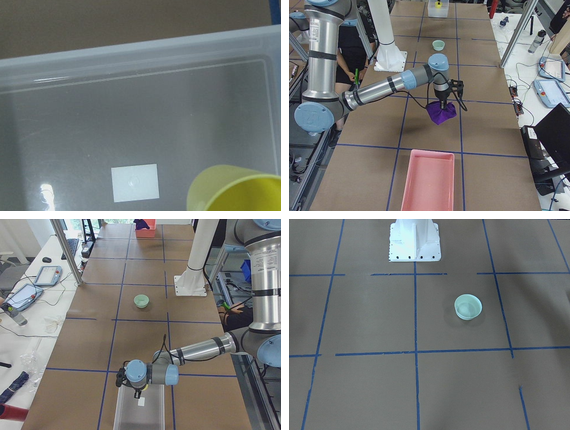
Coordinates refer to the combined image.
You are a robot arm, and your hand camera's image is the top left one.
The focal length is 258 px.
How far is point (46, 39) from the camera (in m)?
0.252
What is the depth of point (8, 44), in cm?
25.1
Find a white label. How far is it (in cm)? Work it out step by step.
Position in the image: (135, 182)
Edges: (112, 185), (158, 180)
Span in pixels = √((158 - 112)² + (185 - 180)²) = 46 px
Real span ≈ 4.6 cm
Distance from the camera = focal length · real span / span in pixels = 258 · 4.6 / 46 = 25.8 cm
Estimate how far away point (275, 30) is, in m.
0.155
